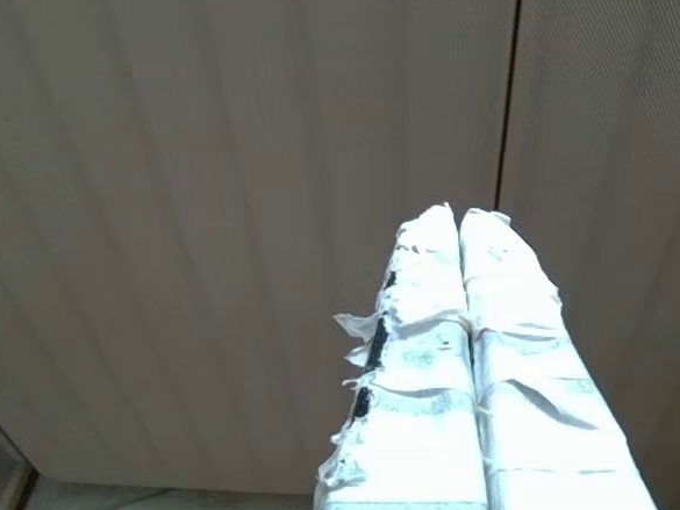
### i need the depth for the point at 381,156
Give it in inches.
16.1

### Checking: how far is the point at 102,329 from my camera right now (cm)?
56.3

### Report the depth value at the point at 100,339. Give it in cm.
57.4

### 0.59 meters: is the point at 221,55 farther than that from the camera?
No

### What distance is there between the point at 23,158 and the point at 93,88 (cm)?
7.4

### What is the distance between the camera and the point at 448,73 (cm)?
36.6

